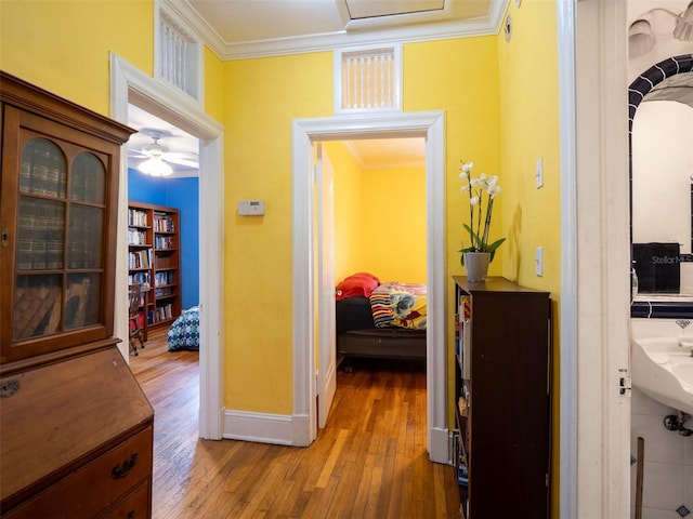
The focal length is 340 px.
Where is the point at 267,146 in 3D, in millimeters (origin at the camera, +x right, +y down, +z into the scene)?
(-535, -771, 2312)

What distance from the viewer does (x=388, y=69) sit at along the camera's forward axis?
2.19 metres

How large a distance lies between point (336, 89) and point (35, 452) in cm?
222

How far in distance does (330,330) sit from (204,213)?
136 centimetres

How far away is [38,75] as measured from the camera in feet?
3.88

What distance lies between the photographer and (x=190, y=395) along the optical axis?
3.04m

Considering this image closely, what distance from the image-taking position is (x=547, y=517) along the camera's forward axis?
123 centimetres

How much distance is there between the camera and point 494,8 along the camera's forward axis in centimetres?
192

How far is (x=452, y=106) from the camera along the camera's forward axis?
2.11 m

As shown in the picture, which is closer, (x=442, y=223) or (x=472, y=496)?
(x=472, y=496)

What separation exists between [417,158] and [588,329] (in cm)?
467

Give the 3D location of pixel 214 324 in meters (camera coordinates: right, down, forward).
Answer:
(-0.89, 0.44, 2.30)

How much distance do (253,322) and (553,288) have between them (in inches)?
71.2

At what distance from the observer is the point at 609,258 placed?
101 cm

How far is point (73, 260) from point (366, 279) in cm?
321

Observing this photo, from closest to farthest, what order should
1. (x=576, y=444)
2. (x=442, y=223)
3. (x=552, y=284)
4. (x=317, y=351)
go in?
(x=576, y=444) → (x=552, y=284) → (x=442, y=223) → (x=317, y=351)

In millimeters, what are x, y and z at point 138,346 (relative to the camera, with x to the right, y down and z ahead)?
(-2749, 1149, 4473)

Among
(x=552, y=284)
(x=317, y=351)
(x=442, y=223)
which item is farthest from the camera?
(x=317, y=351)

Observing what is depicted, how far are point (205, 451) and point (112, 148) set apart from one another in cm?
190

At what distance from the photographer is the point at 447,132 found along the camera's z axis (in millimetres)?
2107

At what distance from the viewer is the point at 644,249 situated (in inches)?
59.1

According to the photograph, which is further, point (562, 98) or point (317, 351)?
point (317, 351)
